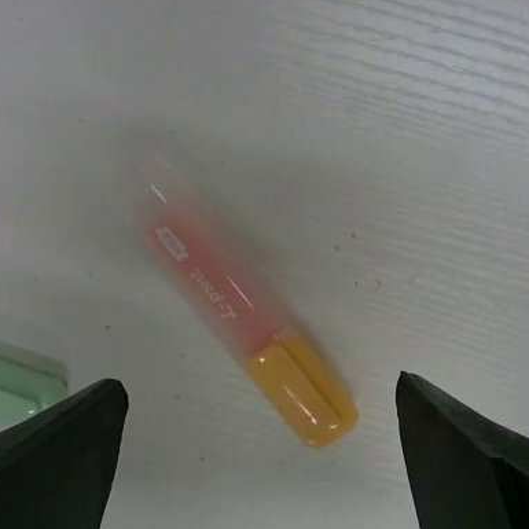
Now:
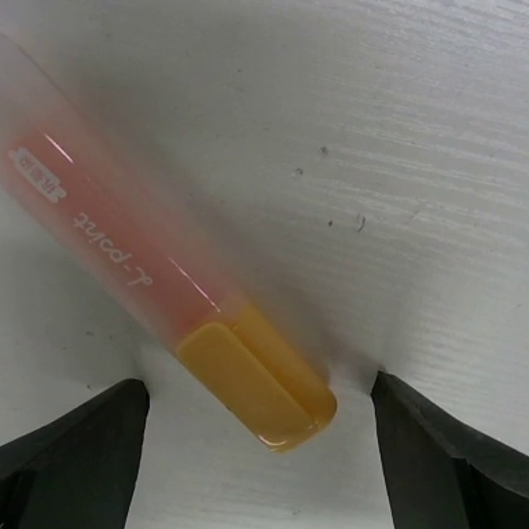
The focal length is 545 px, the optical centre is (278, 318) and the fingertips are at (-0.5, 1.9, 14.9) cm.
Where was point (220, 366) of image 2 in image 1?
[276, 377]
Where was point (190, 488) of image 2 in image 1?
[242, 484]
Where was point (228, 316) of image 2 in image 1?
[285, 342]
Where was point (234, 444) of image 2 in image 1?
[279, 444]
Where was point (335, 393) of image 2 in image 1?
[357, 404]
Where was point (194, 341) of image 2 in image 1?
[260, 358]
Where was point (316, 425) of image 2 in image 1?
[344, 427]
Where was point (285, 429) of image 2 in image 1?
[321, 430]
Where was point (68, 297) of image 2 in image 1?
[173, 328]
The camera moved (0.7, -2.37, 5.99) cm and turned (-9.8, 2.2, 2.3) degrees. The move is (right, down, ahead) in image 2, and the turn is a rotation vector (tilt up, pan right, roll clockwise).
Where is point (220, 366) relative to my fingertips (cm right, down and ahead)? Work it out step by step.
Match in image 1: (276, 377)
Lens distortion: small
Corrected for the turn = (276, 377) rotated by (9.8, -2.2, -2.3) degrees = (256, 284)
Disparity in y = 284 - 366 = -82 px
Pixels from centre = 284 - 318 = -34 px
Depth = (focal length * move down - pixels from centre * move ahead) / disparity = (545 * (-2.37) - (-34) * 5.99) / (-82) = (-1291.65 - (-203.66)) / (-82) = -1087.99 / (-82) = 13.3 cm
Right of the camera = (x - centre x) * depth / focal length = (220 - 278) * 13.3 / 545 = -1.4 cm
Down from the camera = (y - centre y) * depth / focal length = (366 - 318) * 13.3 / 545 = 1.2 cm
Offset = (right, down, depth) - fingertips = (-1.4, 1.2, 13.3) - (-0.5, 1.9, 14.9) = (-0.9, -0.7, -1.6) cm
Between the fingers? maybe
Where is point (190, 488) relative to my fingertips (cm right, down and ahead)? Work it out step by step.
Match in image 1: (242, 484)
Lens distortion: small
Corrected for the turn = (242, 484) rotated by (9.8, -2.2, -2.3) degrees = (227, 388)
Disparity in y = 388 - 488 = -100 px
Pixels from centre = 388 - 318 = 70 px
Depth = (focal length * move down - pixels from centre * move ahead) / disparity = (545 * (-2.37) - 70 * 5.99) / (-100) = (-1291.65 - 419.3) / (-100) = -1710.95 / (-100) = 17.1 cm
Right of the camera = (x - centre x) * depth / focal length = (190 - 278) * 17.1 / 545 = -2.8 cm
Down from the camera = (y - centre y) * depth / focal length = (488 - 318) * 17.1 / 545 = 5.3 cm
Offset = (right, down, depth) - fingertips = (-2.8, 5.3, 17.1) - (-0.5, 1.9, 14.9) = (-2.3, 3.4, 2.2) cm
Between the fingers? no
